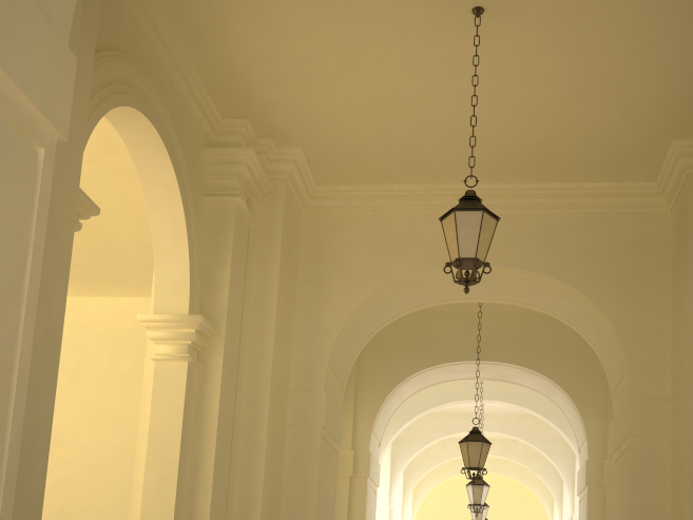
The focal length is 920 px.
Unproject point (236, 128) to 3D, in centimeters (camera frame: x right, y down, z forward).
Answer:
(-120, -140, 1054)

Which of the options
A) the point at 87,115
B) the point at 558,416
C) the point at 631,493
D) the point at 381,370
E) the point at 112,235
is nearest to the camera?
the point at 87,115

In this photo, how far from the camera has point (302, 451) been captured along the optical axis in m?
11.0

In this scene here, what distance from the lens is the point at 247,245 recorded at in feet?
35.1

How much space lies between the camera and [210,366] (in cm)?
964

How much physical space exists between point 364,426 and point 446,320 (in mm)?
2314

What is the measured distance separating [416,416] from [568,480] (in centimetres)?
539

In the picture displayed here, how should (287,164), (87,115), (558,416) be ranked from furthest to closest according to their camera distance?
(558,416), (287,164), (87,115)

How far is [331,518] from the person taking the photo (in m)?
11.7

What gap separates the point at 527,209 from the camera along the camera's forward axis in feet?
38.1

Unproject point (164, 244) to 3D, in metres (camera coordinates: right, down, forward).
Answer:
(-1.84, -0.15, 9.49)

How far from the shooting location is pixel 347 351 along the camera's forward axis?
12145mm

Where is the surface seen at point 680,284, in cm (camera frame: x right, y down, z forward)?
(371, 28, 1043)

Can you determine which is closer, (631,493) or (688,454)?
(688,454)

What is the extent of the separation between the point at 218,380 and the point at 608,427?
781 centimetres

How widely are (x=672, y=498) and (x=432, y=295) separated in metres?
4.08

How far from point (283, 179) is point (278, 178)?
0.17ft

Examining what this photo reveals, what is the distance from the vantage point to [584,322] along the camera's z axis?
38.9ft

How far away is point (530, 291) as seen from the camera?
12.0 meters

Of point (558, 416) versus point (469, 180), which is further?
point (558, 416)

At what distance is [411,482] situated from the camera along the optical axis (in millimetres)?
27680

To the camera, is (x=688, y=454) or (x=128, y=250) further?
(x=128, y=250)

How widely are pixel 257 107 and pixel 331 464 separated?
4.51m
